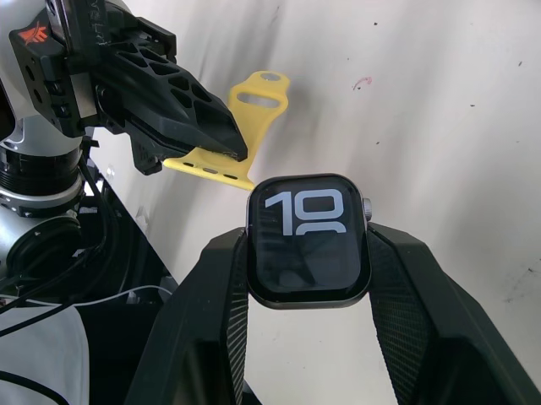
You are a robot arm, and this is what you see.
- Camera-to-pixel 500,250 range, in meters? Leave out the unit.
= 0.116
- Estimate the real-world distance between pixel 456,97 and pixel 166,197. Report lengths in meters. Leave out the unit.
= 0.268
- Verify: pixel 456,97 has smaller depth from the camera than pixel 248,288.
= nope
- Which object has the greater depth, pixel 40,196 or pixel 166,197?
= pixel 166,197
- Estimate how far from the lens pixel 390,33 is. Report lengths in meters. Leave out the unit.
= 0.159
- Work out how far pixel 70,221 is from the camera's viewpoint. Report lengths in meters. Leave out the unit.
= 0.293
